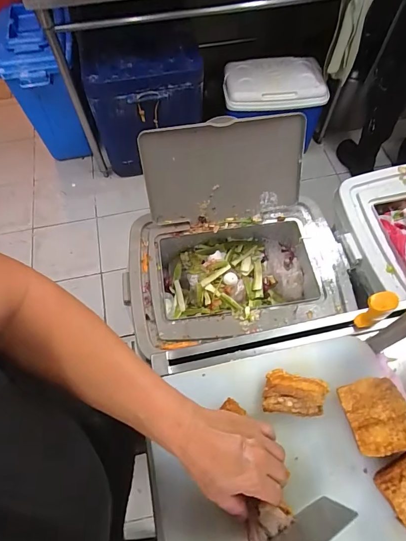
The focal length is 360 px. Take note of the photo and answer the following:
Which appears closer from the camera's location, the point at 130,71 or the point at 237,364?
the point at 237,364

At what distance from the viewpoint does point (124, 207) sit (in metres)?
1.75

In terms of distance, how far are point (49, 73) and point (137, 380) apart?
1457 millimetres

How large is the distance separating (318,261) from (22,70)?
1.36 m

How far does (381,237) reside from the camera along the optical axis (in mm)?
853

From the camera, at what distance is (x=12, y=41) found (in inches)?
56.31

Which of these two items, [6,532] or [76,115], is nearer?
[6,532]

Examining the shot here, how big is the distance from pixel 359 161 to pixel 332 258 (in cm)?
120.4

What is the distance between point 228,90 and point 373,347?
136.7 centimetres

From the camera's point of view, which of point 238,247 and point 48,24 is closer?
point 238,247

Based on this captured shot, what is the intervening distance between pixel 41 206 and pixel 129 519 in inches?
52.89

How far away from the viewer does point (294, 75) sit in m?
1.58

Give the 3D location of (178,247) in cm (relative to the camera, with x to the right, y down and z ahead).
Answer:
(-6.8, -6.6, 101.0)

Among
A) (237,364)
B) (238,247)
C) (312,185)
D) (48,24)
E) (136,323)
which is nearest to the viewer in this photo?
(237,364)

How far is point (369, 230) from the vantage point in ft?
2.88

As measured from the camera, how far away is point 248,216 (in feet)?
2.88

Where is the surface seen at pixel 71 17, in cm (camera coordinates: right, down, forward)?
(-45.4, -87.2, 119.9)

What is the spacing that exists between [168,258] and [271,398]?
0.60m

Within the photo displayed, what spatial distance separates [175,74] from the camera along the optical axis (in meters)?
1.36

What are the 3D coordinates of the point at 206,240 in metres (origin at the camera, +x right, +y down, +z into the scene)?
(0.010, -0.085, 1.011)

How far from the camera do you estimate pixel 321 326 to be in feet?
1.98

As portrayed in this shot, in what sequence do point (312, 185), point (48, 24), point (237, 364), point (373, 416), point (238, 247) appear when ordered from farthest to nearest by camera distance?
point (312, 185) > point (48, 24) > point (238, 247) > point (237, 364) > point (373, 416)

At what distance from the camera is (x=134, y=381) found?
0.41 m
